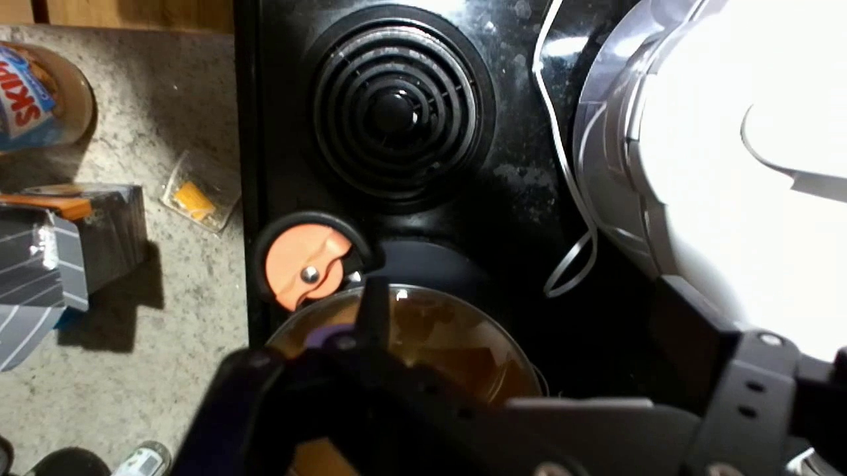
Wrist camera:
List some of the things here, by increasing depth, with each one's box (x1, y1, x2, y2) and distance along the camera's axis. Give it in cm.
- orange pizza cutter: [253, 212, 377, 311], 31.8 cm
- black stove: [236, 0, 647, 395], 44.4 cm
- small clear plastic container: [161, 151, 241, 233], 51.1 cm

